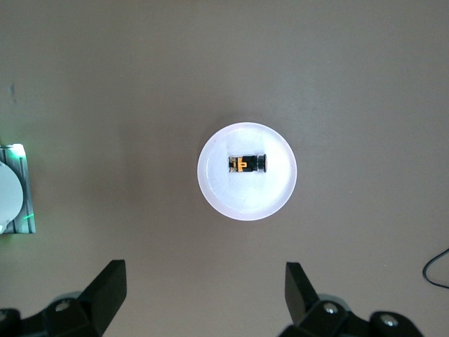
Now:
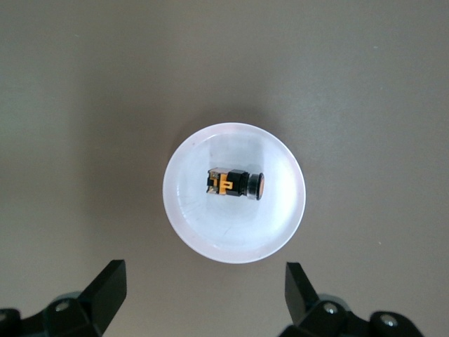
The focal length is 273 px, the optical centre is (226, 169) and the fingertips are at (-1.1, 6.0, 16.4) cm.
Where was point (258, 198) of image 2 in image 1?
[265, 171]
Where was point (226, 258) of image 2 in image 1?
[245, 217]
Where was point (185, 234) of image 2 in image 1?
[215, 204]
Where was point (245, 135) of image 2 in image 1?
[250, 130]
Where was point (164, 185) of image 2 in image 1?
[198, 172]
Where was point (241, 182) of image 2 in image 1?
[252, 161]
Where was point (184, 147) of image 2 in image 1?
[209, 143]
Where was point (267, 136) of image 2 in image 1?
[266, 129]
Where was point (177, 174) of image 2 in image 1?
[206, 163]
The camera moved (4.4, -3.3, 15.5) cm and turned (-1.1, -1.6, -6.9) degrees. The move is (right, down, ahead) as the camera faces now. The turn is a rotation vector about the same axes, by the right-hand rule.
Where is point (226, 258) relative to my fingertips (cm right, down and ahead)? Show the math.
Same point in image 1: (245, 217)
Lens distortion: small
With the camera's turn undone = (245, 217) rotated by (1.1, 1.6, 6.9) degrees = (247, 214)
Parallax in y = 214 − 258 = -44 px
Pixels from centre = 214 − 169 = 45 px
Depth = (focal length × move down − pixels from centre × move ahead) ÷ parallax = (273 × (-3.3) − 45 × 15.5) ÷ (-44) = (-900.9 − 697.5) ÷ (-44) = -1598.4 ÷ (-44) = 36.3 cm
Right of the camera = (x − centre x) × depth ÷ focal length = (226 − 226) × 36.3 ÷ 273 = 0.0 cm
Down from the camera = (y − centre y) × depth ÷ focal length = (258 − 169) × 36.3 ÷ 273 = 11.8 cm
From the fingertips = (right, down, depth) − fingertips = (0.0, 11.8, 36.3) − (-1.1, 6.0, 16.4) = (1.1, 5.8, 19.9) cm
Between the fingers? no
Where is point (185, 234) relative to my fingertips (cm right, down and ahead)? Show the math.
Same point in image 1: (215, 204)
Lens distortion: small
With the camera's turn undone = (215, 204) rotated by (1.1, 1.6, 6.9) degrees = (219, 198)
Parallax in y = 198 − 234 = -36 px
Pixels from centre = 198 − 169 = 29 px
Depth = (focal length × move down − pixels from centre × move ahead) ÷ parallax = (273 × (-3.3) − 29 × 15.5) ÷ (-36) = (-900.9 − 449.5) ÷ (-36) = -1350.4 ÷ (-36) = 37.5 cm
Right of the camera = (x − centre x) × depth ÷ focal length = (185 − 226) × 37.5 ÷ 273 = -5.6 cm
Down from the camera = (y − centre y) × depth ÷ focal length = (234 − 169) × 37.5 ÷ 273 = 8.9 cm
From the fingertips = (right, down, depth) − fingertips = (-5.6, 8.9, 37.5) − (-1.1, 6.0, 16.4) = (-4.5, 2.9, 21.1) cm
Between the fingers? no
